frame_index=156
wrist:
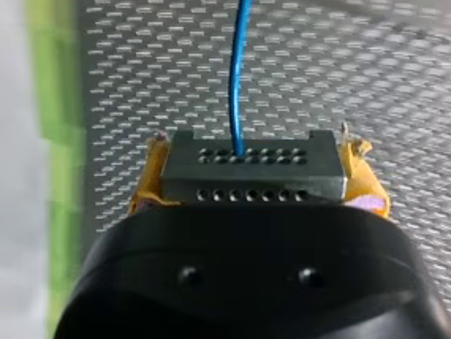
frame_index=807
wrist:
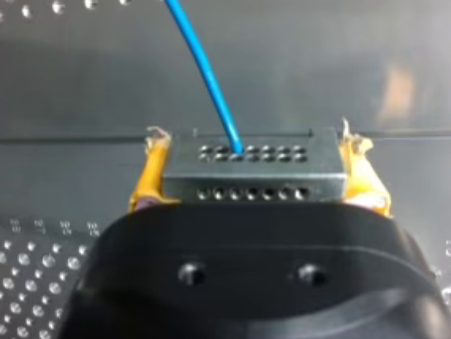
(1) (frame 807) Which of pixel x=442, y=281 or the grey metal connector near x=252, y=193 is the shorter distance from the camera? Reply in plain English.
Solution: The grey metal connector near x=252, y=193 is closer to the camera.
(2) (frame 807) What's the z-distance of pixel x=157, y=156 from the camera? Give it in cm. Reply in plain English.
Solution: The depth is 13.5 centimeters.
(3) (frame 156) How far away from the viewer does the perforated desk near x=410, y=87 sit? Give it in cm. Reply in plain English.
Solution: 41.6 centimeters from the camera.
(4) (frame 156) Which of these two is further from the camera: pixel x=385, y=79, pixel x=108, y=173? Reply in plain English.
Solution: Pixel x=108, y=173 is more distant.
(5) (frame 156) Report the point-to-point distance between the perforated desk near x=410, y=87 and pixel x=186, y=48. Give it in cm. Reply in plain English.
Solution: Estimated: 20.7 centimeters.
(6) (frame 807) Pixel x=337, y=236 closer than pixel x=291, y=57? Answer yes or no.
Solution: Yes.
